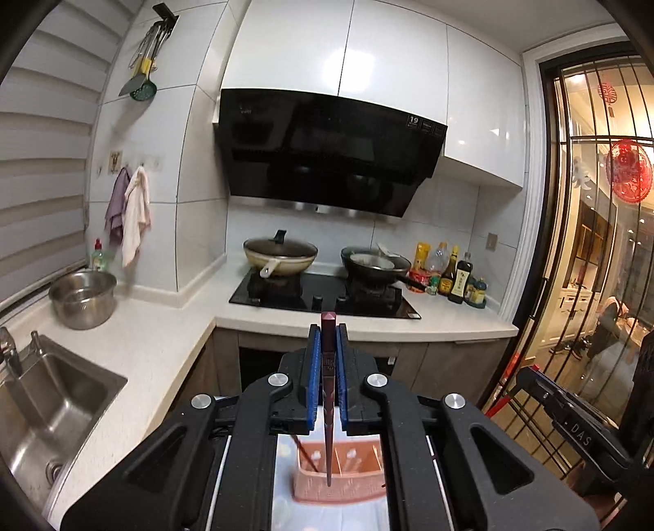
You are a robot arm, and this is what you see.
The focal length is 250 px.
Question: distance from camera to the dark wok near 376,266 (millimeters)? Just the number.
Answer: 1061

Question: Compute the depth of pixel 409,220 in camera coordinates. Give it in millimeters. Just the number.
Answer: 1341

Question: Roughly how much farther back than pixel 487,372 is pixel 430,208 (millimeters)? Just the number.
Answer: 334

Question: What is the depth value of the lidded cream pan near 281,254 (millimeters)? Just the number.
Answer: 968

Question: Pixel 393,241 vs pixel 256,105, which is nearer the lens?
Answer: pixel 256,105

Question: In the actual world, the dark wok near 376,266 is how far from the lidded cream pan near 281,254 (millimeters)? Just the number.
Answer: 402

